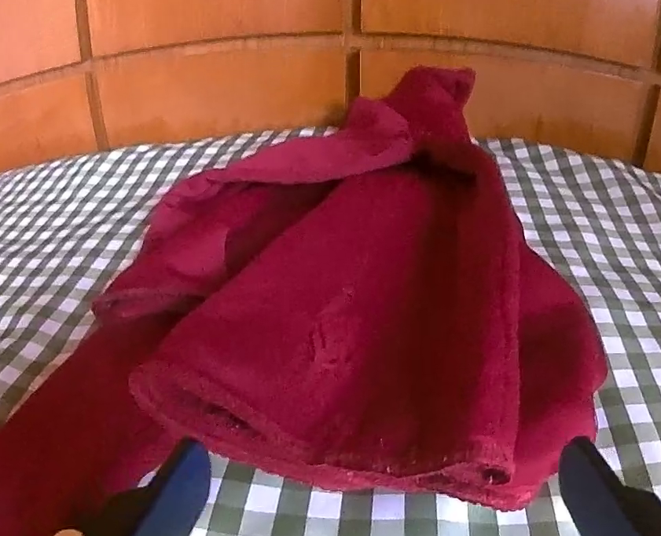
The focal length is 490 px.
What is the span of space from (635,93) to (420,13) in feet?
0.961

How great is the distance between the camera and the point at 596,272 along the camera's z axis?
1.127 feet

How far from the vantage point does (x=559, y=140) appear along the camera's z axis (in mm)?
569

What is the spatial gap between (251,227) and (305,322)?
0.424 feet

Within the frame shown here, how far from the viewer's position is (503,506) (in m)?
0.178

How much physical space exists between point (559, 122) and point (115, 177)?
1.842 ft

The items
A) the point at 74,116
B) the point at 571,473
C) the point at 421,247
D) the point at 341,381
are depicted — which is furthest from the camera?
the point at 74,116

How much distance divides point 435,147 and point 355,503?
1.012 ft

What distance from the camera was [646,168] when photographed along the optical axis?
0.560m

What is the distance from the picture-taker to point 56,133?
0.674 meters

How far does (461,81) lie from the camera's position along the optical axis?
516mm

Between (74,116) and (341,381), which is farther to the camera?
(74,116)

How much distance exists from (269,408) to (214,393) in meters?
0.026

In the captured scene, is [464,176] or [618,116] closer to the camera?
[464,176]

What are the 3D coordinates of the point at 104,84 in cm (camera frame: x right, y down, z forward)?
(-33.7, -27.5, 62.4)

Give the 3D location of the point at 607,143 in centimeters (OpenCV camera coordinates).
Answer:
(36.2, -17.7, 55.5)

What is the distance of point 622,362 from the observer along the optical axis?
25.7 cm

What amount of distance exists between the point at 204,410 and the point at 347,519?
0.084m

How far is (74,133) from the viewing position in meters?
0.672

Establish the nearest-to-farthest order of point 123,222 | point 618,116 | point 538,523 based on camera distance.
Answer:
point 538,523, point 123,222, point 618,116

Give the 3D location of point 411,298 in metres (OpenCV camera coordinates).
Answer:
(0.046, 0.017, 0.276)

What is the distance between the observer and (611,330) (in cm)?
28.2

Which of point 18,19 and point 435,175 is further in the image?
point 18,19
